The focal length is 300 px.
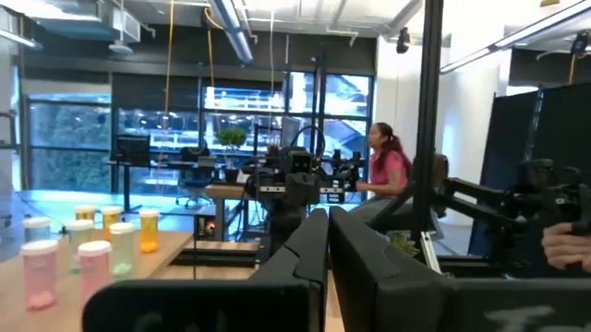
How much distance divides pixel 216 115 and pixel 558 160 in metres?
3.776

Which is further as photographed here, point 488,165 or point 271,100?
point 271,100

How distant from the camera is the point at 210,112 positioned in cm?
419.9

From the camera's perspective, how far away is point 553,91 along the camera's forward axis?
2423 mm

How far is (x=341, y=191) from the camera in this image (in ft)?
2.113

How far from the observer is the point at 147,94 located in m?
4.125

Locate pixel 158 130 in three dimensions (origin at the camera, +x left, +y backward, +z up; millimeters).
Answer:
(1941, -4125, 532)

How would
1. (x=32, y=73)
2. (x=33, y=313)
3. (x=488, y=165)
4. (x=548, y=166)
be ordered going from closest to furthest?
(x=33, y=313) → (x=548, y=166) → (x=488, y=165) → (x=32, y=73)

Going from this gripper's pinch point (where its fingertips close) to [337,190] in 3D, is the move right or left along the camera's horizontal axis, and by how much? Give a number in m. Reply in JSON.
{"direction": "right", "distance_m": 0.073}

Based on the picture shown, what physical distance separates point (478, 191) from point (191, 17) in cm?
427.2

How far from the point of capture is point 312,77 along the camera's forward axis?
432.1 cm

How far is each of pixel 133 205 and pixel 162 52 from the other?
214.2 centimetres

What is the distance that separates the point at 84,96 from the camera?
407.2cm

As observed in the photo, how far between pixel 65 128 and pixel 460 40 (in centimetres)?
528.5

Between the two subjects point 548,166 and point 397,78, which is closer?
point 548,166

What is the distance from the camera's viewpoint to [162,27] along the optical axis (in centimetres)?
412.9

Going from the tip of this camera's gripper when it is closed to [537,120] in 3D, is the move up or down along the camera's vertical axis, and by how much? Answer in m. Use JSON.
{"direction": "up", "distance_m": 0.440}

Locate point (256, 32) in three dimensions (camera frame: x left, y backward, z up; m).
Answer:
(0.610, -4.297, 1.967)

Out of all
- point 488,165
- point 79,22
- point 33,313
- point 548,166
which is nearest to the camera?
point 33,313

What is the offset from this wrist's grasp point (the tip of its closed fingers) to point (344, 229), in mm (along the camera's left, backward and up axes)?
(-3, 25, 2)

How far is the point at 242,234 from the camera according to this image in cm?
310.5

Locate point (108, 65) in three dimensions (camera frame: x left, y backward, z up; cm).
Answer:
(262.5, -408.9, 143.6)

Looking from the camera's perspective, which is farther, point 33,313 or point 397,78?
point 397,78

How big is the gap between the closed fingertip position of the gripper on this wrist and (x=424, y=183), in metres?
0.725

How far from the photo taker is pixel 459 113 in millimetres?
3843

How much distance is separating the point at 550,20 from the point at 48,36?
590.2 centimetres

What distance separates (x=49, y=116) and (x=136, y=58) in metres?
1.403
